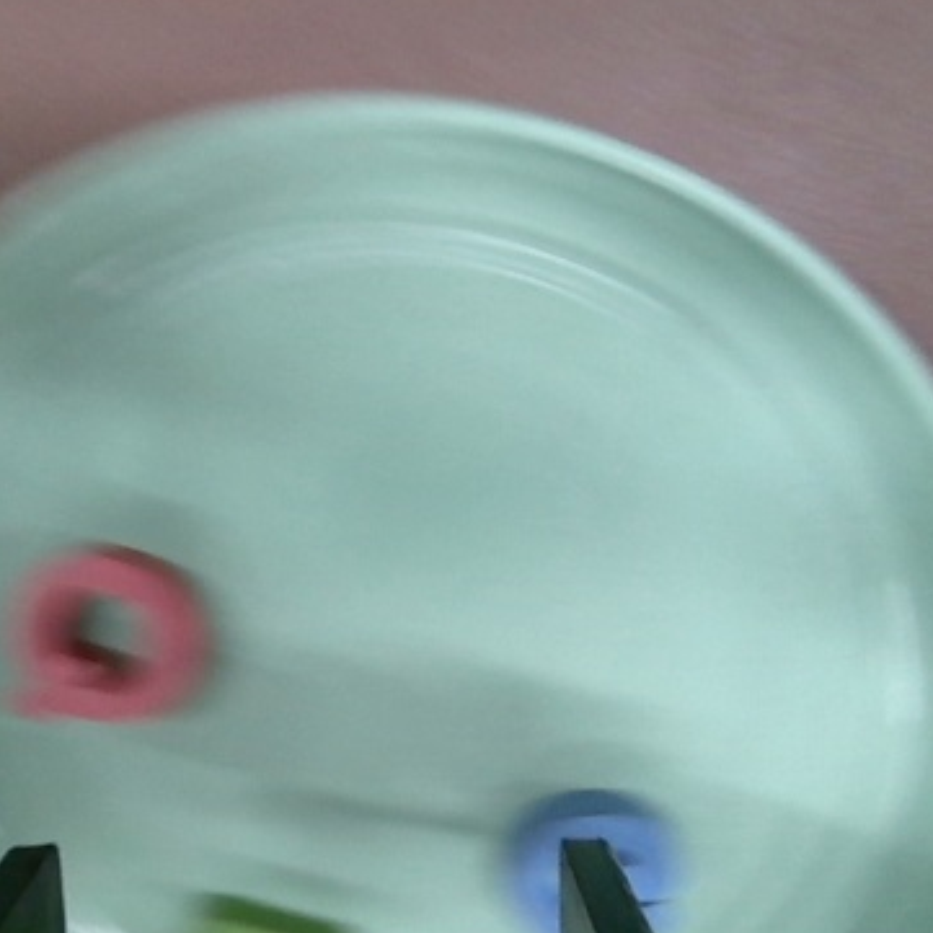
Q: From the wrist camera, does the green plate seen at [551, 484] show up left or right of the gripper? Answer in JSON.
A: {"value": "right"}
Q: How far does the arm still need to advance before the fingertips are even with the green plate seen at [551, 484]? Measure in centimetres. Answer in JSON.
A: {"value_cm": 1.1}
